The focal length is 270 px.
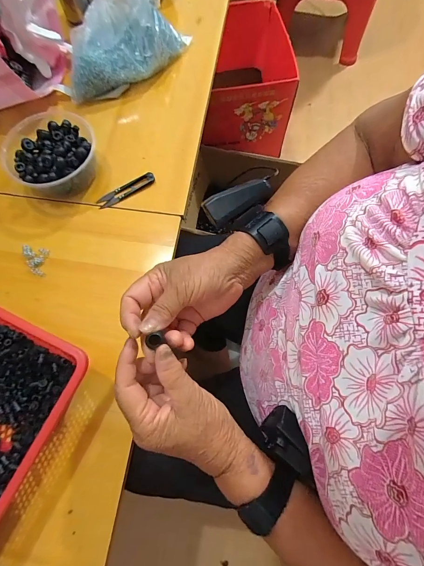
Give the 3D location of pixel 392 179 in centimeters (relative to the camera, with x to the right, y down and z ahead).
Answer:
(13.4, -7.6, 20.6)

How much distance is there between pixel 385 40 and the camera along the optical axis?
4.151 feet

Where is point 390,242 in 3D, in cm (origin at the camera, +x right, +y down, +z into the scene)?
(11.5, -2.6, 17.8)

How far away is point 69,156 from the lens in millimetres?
430

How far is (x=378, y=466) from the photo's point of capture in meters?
0.162

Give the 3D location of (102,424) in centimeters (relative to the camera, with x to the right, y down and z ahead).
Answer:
(-13.8, 18.0, 34.3)

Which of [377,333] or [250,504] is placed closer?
[377,333]

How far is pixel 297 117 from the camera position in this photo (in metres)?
1.230

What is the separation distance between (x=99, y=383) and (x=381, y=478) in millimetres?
325

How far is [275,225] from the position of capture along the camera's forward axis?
0.912 ft

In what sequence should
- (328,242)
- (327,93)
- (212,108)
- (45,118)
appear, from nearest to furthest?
(328,242) → (45,118) → (212,108) → (327,93)

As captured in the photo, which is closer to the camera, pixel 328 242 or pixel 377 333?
pixel 377 333

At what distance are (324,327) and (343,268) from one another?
0.151 feet

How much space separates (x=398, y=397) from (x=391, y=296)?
0.196ft

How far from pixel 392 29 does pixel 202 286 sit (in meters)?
1.724

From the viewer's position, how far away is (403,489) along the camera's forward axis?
0.152 metres

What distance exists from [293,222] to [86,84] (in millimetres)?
476

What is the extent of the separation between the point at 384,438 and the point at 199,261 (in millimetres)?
195

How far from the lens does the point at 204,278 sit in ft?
0.859

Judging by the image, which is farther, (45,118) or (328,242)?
(45,118)

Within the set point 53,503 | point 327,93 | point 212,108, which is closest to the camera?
point 53,503

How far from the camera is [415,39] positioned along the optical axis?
1317 mm

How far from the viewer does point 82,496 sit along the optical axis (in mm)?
321
